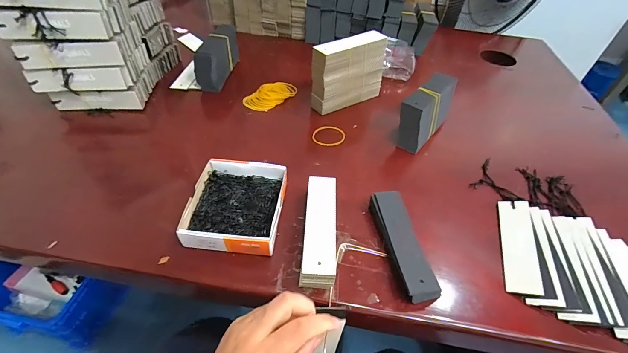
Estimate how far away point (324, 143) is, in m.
0.482
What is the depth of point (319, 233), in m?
0.332
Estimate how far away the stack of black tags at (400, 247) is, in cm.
34.2
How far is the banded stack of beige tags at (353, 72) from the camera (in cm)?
51.8
